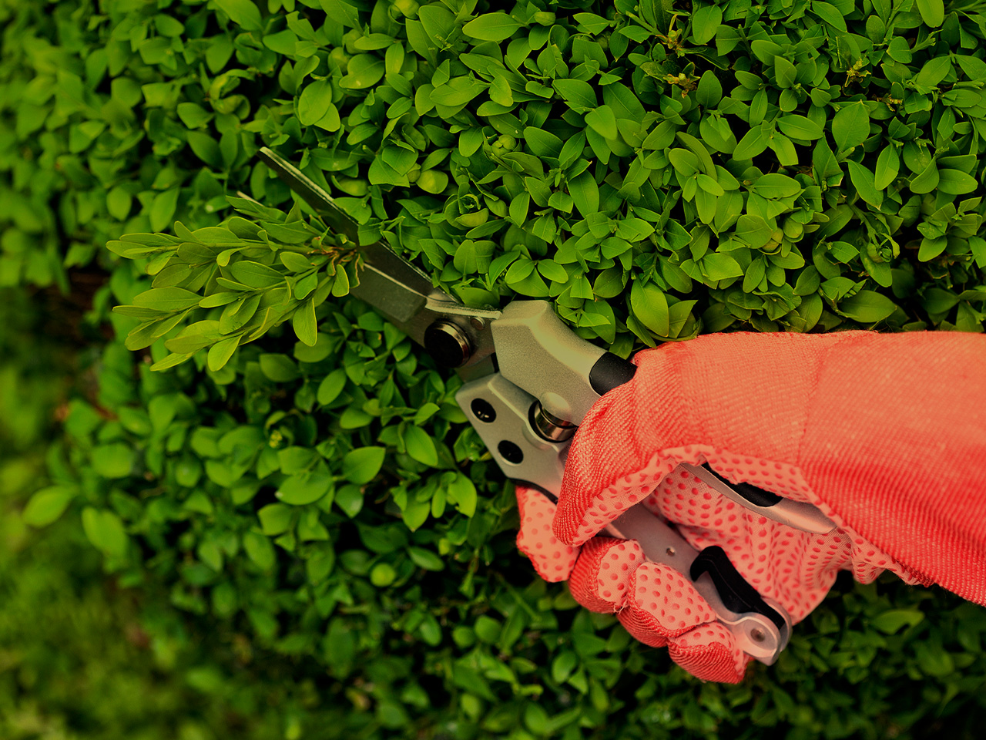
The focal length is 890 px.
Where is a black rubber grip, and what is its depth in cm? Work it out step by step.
Location: (732, 584)
Edge pixels: (698, 553), (782, 629)
Span in pixels = √((782 − 698)² + (629 − 553)²) = 113 px
True span ≈ 3.3 cm
Depth = focal length × true span / span in pixels = 890 × 3.3 / 113 = 26.0 cm
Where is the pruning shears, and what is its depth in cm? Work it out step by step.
Location: (549, 412)
Edge pixels: (257, 155), (789, 620)
Span in pixels = √((789 − 257)² + (620 − 155)²) = 707 px
True span ≈ 21.2 cm
Depth = focal length × true span / span in pixels = 890 × 21.2 / 707 = 26.7 cm
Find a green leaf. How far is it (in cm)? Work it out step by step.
Location: (166, 299)
Edge pixels: (133, 299), (201, 298)
Span in pixels = √((201 − 133)² + (299 − 298)²) = 68 px
True span ≈ 1.8 cm
Depth = focal length × true span / span in pixels = 890 × 1.8 / 68 = 23.6 cm
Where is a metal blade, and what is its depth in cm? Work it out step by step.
Location: (394, 277)
Edge pixels: (257, 153), (490, 366)
Span in pixels = √((490 − 257)² + (366 − 153)²) = 316 px
True span ≈ 9.6 cm
Depth = focal length × true span / span in pixels = 890 × 9.6 / 316 = 27.0 cm
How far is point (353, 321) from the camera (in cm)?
29.2
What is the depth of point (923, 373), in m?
0.21
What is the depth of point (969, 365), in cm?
21.3
